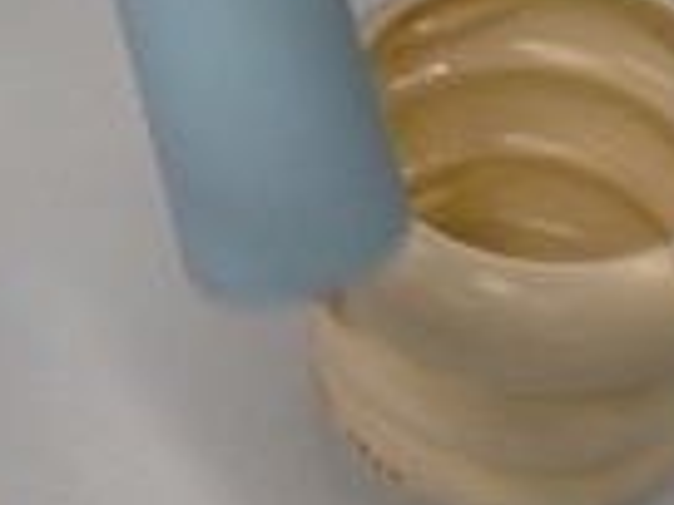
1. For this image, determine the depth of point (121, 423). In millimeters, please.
About 282 mm
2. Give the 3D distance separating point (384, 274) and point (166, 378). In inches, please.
About 4.5 in
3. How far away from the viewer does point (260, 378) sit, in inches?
About 11.3 in
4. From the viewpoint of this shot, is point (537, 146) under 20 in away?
Yes
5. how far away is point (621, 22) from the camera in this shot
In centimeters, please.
About 23.4 cm
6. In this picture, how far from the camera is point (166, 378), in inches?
About 11.4 in
